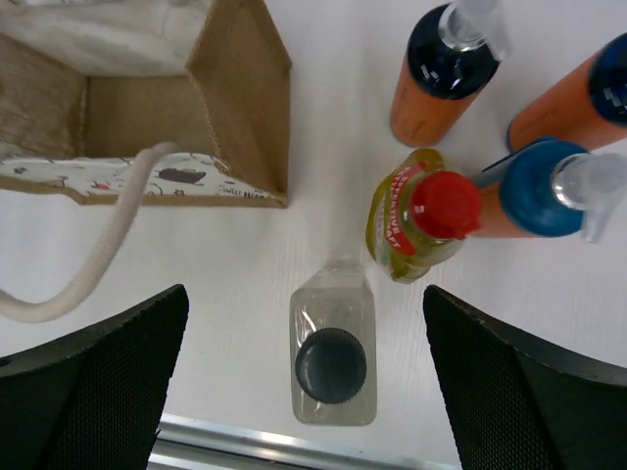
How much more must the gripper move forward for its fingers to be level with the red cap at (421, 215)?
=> 0.033 m.
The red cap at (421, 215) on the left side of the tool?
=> No.
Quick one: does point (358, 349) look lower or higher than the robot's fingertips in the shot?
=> Lower.
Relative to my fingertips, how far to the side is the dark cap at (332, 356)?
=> 0.013 m right.
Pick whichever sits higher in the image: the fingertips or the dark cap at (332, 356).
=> The fingertips.
